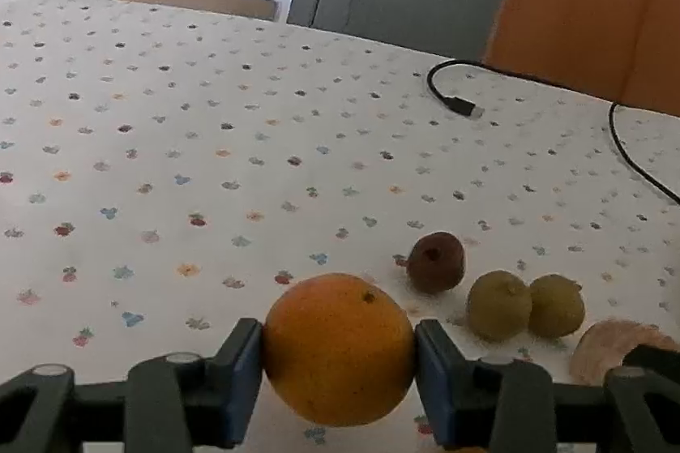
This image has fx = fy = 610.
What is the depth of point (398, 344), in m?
0.141
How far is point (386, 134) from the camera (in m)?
0.362
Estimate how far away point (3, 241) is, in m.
0.206
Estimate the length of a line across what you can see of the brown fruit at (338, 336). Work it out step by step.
Physical size ≈ 3.8 cm
Endpoints: (338, 274), (338, 426)
Apparent size = 426 - 274 = 152 px
